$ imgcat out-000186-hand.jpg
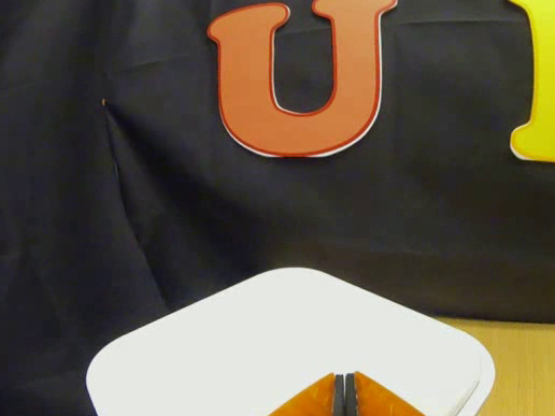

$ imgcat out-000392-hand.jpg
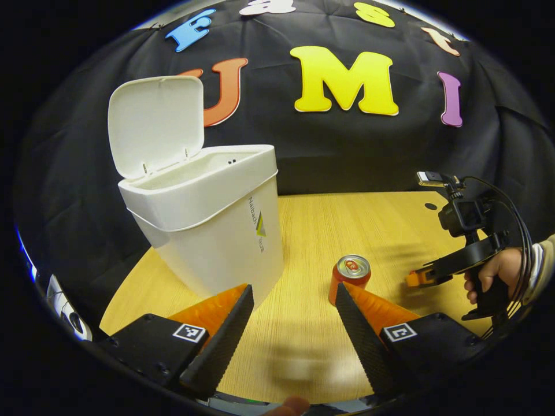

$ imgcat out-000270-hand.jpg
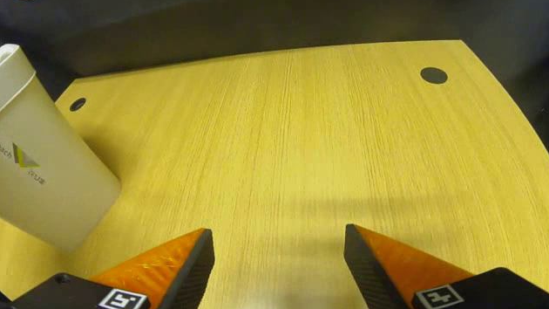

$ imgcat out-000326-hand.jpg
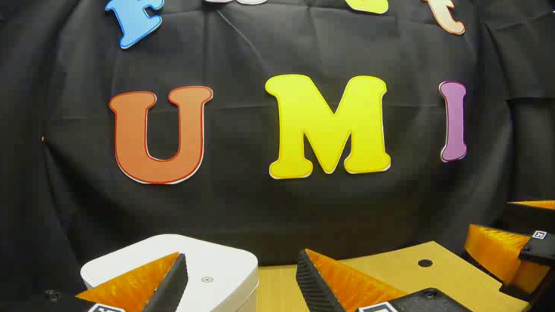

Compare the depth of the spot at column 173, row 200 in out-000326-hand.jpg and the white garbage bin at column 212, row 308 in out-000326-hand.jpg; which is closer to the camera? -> the white garbage bin at column 212, row 308 in out-000326-hand.jpg
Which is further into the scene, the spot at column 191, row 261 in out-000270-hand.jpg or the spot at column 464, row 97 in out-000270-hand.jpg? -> the spot at column 464, row 97 in out-000270-hand.jpg
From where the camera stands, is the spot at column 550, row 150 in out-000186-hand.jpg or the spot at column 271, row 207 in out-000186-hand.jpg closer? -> the spot at column 550, row 150 in out-000186-hand.jpg
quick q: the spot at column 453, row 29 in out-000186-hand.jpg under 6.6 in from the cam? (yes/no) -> no
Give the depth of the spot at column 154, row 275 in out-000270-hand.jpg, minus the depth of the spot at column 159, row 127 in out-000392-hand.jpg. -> -5.2 in
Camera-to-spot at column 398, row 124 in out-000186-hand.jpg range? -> approx. 15.8 in
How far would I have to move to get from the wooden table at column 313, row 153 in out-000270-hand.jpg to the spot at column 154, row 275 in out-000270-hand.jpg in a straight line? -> approx. 13.3 in
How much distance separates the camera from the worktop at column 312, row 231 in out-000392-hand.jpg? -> approx. 19.5 in
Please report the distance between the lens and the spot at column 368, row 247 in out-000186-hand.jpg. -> approx. 18.7 in
